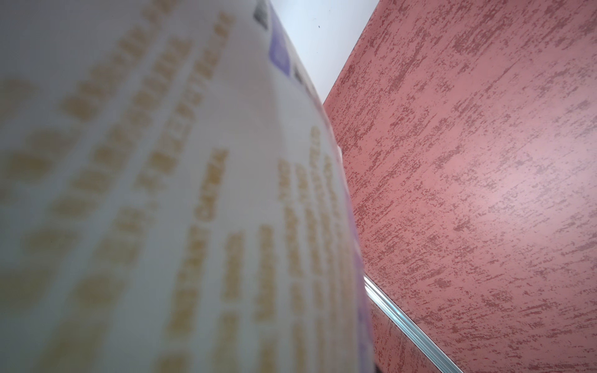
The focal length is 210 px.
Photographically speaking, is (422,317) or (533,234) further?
(422,317)

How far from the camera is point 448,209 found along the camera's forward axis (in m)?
0.53

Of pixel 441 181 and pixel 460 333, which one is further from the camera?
pixel 460 333

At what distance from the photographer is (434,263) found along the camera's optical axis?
595mm

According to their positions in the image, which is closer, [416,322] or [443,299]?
[443,299]

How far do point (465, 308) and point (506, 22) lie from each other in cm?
64.2

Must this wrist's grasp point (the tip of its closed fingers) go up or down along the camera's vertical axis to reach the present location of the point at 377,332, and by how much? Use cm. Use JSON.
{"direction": "down", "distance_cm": 39.9}

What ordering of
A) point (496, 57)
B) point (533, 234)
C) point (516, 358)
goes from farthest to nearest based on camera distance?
point (516, 358) > point (533, 234) > point (496, 57)

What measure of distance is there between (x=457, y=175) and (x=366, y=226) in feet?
0.93

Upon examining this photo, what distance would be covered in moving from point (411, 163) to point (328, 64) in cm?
31.2

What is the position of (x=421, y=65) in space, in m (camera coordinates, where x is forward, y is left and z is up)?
(0.464, -0.281, 0.243)

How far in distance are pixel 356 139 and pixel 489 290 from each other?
1.636 feet

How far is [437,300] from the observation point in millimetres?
630

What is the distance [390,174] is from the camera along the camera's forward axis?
583 mm

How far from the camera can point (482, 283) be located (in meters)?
0.54

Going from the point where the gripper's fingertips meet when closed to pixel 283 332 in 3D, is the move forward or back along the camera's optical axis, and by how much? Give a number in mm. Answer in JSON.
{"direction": "back", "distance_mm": 54}

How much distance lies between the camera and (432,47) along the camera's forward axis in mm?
444

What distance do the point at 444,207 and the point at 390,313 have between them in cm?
41.0

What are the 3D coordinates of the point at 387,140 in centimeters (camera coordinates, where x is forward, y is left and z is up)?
(55.8, -24.8, 10.3)

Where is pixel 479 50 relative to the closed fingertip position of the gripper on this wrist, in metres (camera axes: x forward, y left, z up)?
(0.311, -0.358, 0.290)

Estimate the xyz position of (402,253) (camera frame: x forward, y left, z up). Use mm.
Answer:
(644, -330, -204)

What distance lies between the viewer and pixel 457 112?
456mm

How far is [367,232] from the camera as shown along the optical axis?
68.9 cm

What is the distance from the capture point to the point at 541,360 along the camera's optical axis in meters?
0.53

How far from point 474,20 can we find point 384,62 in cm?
16.6

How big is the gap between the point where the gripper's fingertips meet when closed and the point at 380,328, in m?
0.77

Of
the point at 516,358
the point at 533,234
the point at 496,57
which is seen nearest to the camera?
the point at 496,57
